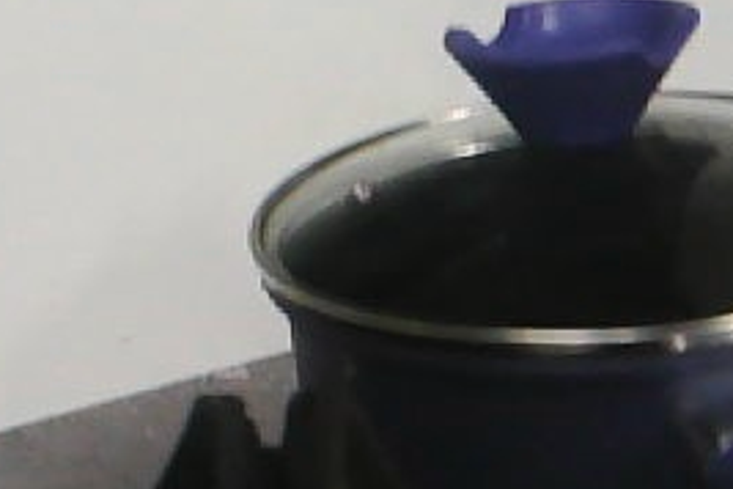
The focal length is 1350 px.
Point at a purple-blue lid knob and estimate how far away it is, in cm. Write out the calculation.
Position in the image: (572, 67)
Edge pixels: (465, 71), (668, 71)
Size in the image = 668 − 465 = 203 px
Physical size ≈ 4.8 cm
Distance from the camera = focal length × physical size / size in the image = 1350 × 4.8 / 203 = 31.9 cm
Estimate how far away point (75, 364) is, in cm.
60.4
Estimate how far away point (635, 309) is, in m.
0.28
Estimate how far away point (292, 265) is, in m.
0.34
